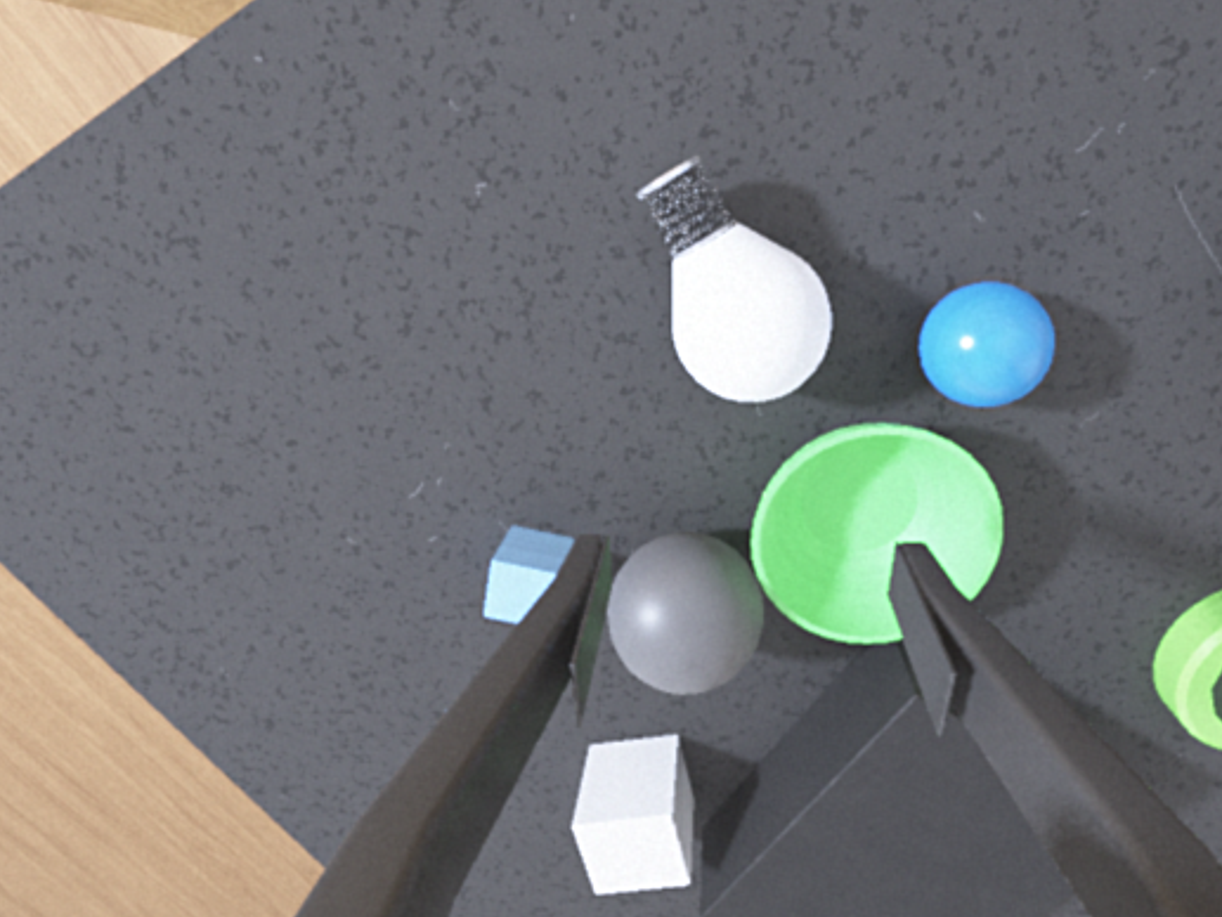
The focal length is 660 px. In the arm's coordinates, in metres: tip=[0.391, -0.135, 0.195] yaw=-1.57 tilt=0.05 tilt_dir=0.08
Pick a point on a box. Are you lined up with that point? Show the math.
Box: at (875, 840)
Spot straight below the gripper: (735, 380)
Offset right in the picture ≈ 0.071 m
Offset up in the picture ≈ -0.208 m
Picture right, in the arm's axes = (cos(yaw), sin(yaw)) = (cos(-1.57), sin(-1.57)) = (0.001, -1.000)
Picture up, in the arm's axes = (-sin(yaw), cos(yaw)) = (1.000, 0.001)
Move = offset right × picture right + offset up × picture up = 0.071 × (0.001, -1.000) + (-0.208) × (1.000, 0.001) = (-0.208, -0.071) m
Target = tip + move = (0.391, -0.135) + (-0.208, -0.071) = (0.183, -0.206) m
Length of the move = √((-0.208)² + (-0.071)²) = 0.220 m
Lined up (within 0.02 m)? 0.220 ≥ 0.02, so no
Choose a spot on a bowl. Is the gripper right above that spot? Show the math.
Bowl: at (859, 521)
Spot straight below the gripper: (735, 380)
Offset right in the picture ≈ 0.059 m
Offset up in the picture ≈ -0.064 m
Picture right, in the arm's axes = (cos(yaw), sin(yaw)) = (cos(-1.57), sin(-1.57)) = (0.001, -1.000)
Picture up, in the arm's axes = (-sin(yaw), cos(yaw)) = (1.000, 0.001)
Move = offset right × picture right + offset up × picture up = 0.059 × (0.001, -1.000) + (-0.064) × (1.000, 0.001) = (-0.064, -0.059) m
Target = tip + move = (0.391, -0.135) + (-0.064, -0.059) = (0.327, -0.194) m
Length of the move = √((-0.064)² + (-0.059)²) = 0.087 m
Lined up (within 0.02 m)? 0.087 ≥ 0.02, so no
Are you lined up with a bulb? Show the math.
Bulb: at (736, 296)
Spot straight below the gripper: (735, 380)
Offset right in the picture ≈ -0.002 m
Offset up in the picture ≈ 0.046 m
Picture right, in the arm's axes = (cos(yaw), sin(yaw)) = (cos(-1.57), sin(-1.57)) = (0.001, -1.000)
Picture up, in the arm's axes = (-sin(yaw), cos(yaw)) = (1.000, 0.001)
Move = offset right × picture right + offset up × picture up = -0.002 × (0.001, -1.000) + 0.046 × (1.000, 0.001) = (0.046, 0.002) m
Target = tip + move = (0.391, -0.135) + (0.046, 0.002) = (0.437, -0.133) m
Length of the move = √(0.046² + 0.002²) = 0.046 m
Lined up (within 0.02 m)? 0.046 ≥ 0.02, so no
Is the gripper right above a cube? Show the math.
Cube: at (523, 570)
Spot straight below the gripper: (735, 380)
Offset right in the picture ≈ -0.089 m
Offset up in the picture ≈ -0.077 m
Picture right, in the arm's axes = (cos(yaw), sin(yaw)) = (cos(-1.57), sin(-1.57)) = (0.001, -1.000)
Picture up, in the arm's axes = (-sin(yaw), cos(yaw)) = (1.000, 0.001)
Move = offset right × picture right + offset up × picture up = -0.089 × (0.001, -1.000) + (-0.077) × (1.000, 0.001) = (-0.077, 0.089) m
Target = tip + move = (0.391, -0.135) + (-0.077, 0.089) = (0.314, -0.046) m
Length of the move = √((-0.077)² + 0.089²) = 0.118 m
Lined up (within 0.02 m)? 0.118 ≥ 0.02, so no
